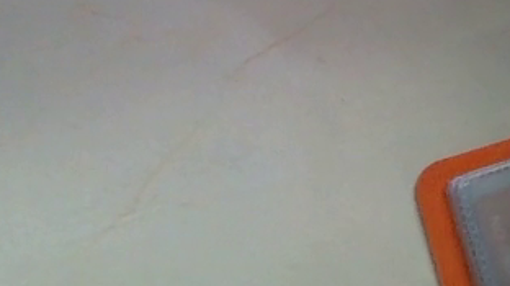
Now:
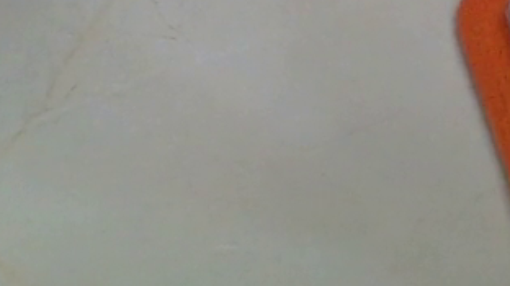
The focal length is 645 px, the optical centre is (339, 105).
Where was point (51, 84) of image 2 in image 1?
[139, 192]
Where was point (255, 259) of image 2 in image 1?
out of view
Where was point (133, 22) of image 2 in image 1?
[203, 153]
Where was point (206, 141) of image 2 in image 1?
[247, 241]
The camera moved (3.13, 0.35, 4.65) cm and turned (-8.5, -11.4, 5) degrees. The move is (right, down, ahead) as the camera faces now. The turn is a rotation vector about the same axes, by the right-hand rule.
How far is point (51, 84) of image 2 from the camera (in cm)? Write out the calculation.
Same point in image 1: (139, 192)
Lens distortion: small
Without the rotation = (139, 192) rotated by (8.5, 11.4, -5) degrees = (278, 105)
Shift in x = 278 - 51 = 227 px
Pixels from centre = 278 - 339 = -61 px
Depth = (focal length * move right - pixels from centre * move ahead) / shift = (645 * 3.13 - (-61) * 4.65) / 227 = (2018.85 - (-283.65)) / 227 = 2302.5 / 227 = 10.1 cm
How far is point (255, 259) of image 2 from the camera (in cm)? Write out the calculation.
Same point in image 1: out of view, so can't triangulate
Estimated depth ~ 10.1 cm
